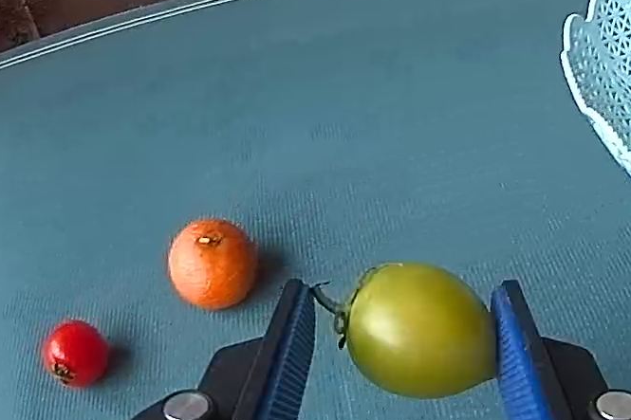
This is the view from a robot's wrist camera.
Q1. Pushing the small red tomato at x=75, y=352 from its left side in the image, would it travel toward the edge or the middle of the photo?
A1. The middle

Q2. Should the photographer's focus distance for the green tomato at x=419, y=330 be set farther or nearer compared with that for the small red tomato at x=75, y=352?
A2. Nearer

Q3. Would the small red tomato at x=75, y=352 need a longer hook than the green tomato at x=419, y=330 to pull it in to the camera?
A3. Yes

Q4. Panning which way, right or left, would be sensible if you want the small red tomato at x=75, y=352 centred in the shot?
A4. Left

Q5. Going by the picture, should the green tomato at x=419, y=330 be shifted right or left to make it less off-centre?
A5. Left

